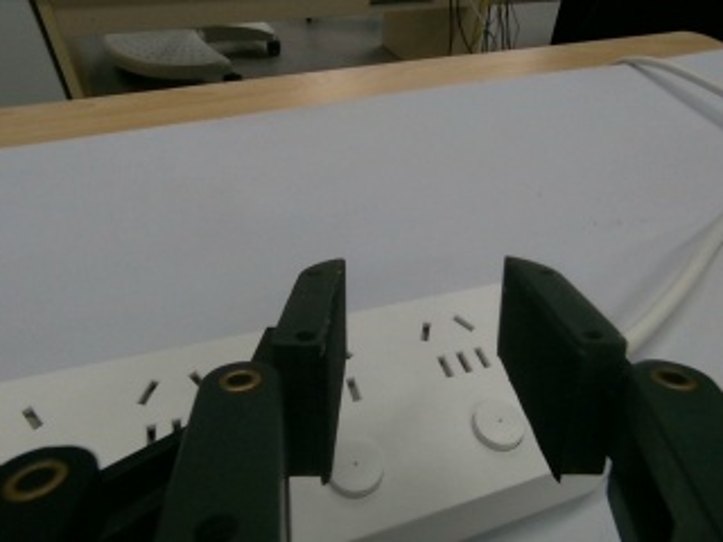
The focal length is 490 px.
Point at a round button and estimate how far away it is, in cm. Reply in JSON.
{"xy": [498, 418], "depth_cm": 13.6}
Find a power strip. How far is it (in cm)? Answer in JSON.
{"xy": [441, 473], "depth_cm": 12.6}
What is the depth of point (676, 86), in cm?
40.3
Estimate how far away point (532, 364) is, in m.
0.09
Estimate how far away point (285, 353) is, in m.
0.07
